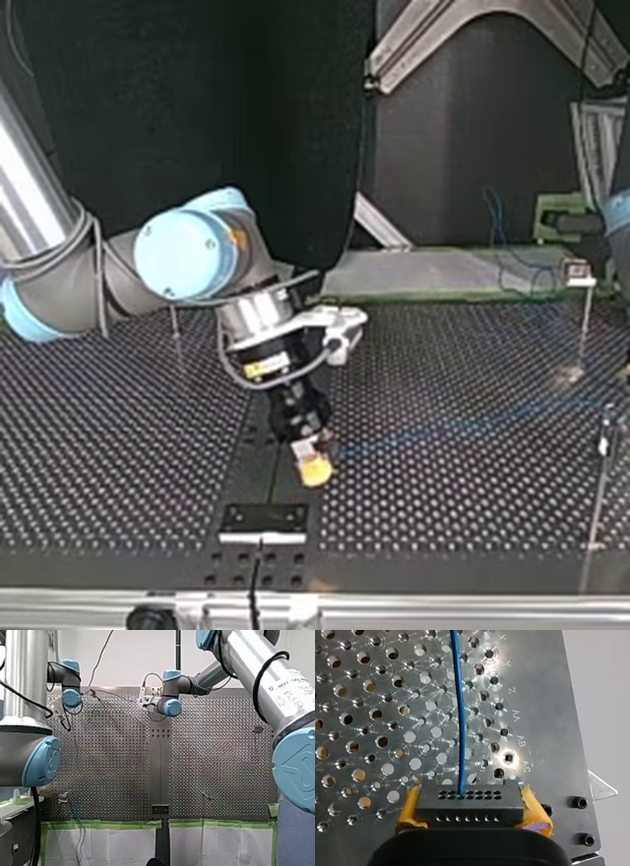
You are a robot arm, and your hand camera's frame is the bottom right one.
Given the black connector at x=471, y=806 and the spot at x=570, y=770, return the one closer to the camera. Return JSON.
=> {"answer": "black connector at x=471, y=806"}
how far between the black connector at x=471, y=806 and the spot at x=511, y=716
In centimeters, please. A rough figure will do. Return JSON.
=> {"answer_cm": 13}
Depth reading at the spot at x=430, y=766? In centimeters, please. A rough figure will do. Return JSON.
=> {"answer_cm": 22}
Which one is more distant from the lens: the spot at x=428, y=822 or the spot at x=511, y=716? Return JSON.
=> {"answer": "spot at x=511, y=716"}
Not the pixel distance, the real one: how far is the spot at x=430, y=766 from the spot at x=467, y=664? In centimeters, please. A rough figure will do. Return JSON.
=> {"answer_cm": 8}
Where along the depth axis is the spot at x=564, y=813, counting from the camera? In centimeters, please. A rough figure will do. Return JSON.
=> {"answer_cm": 24}
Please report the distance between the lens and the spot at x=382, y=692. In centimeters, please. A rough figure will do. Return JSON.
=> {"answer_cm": 21}
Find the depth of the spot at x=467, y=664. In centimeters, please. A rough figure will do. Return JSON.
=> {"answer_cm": 22}
